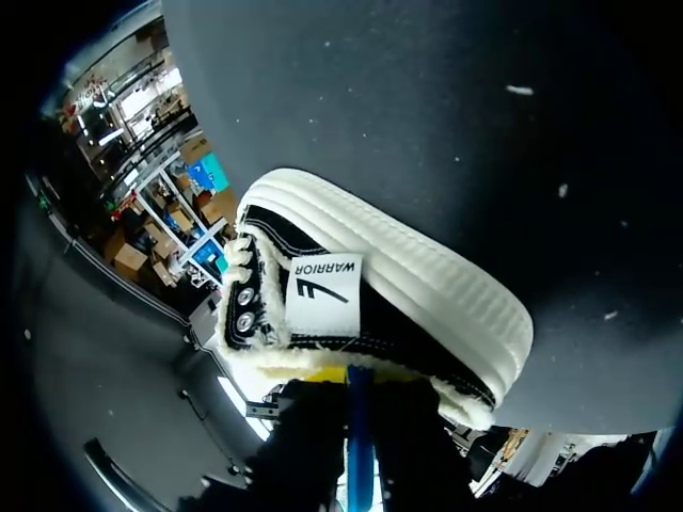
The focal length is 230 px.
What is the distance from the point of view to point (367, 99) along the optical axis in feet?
0.209

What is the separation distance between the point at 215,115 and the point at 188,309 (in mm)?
4727

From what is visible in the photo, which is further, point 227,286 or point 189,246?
point 189,246

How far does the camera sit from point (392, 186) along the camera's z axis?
0.092 m

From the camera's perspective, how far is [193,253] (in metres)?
2.443

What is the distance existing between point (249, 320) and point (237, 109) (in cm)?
17.3

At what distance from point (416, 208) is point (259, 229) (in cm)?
10.1

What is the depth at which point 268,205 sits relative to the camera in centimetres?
13.7

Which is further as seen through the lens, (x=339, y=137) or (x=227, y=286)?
(x=227, y=286)

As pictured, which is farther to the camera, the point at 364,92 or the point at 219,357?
the point at 219,357

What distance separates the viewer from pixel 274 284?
0.116 metres

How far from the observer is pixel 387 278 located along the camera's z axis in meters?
0.101

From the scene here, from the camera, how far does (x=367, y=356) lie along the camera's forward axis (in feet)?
0.291

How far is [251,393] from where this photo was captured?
3.154 meters

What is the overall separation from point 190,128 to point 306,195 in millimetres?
2985

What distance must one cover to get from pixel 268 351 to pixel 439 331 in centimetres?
7.7

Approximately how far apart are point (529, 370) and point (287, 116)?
21.0cm

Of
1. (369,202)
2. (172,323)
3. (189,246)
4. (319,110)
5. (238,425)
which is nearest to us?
(319,110)

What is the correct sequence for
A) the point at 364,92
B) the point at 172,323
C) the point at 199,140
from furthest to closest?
the point at 172,323 → the point at 199,140 → the point at 364,92

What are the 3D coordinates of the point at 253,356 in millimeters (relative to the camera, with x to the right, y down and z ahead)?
(-49, 40, 95)

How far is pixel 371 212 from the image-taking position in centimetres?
11.7

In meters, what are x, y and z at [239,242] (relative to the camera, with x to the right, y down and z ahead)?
(-0.082, -0.021, 0.144)

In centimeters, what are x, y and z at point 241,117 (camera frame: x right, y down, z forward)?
(-9.8, -13.4, 14.1)
